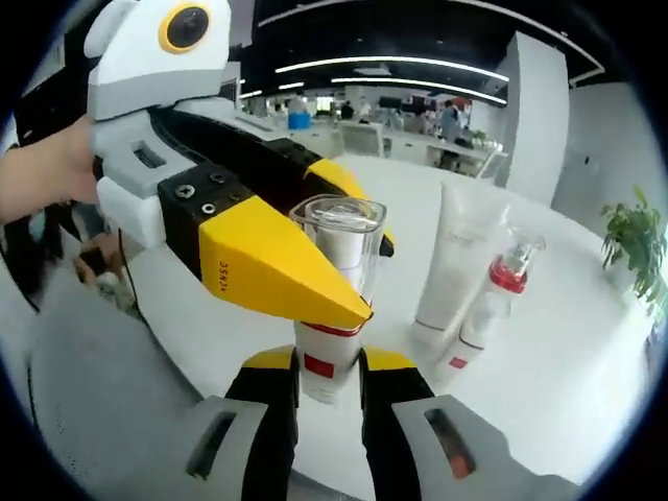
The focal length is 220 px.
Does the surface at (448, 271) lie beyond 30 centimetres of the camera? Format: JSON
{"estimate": false}
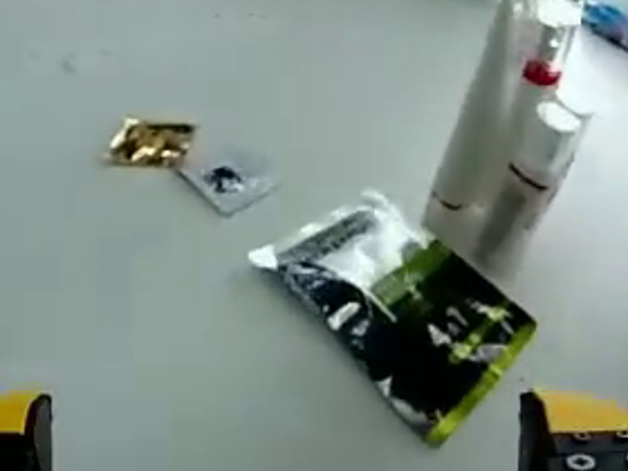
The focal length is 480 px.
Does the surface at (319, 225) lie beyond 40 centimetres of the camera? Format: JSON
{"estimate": false}
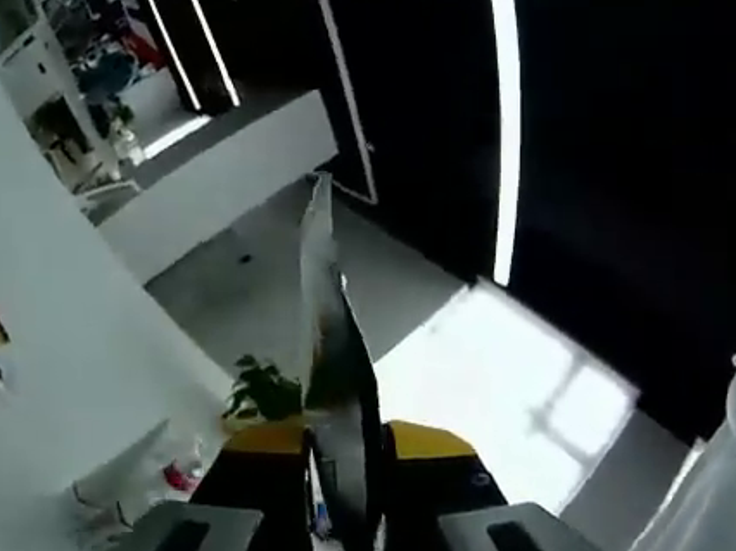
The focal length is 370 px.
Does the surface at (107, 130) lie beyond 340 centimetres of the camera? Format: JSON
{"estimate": false}
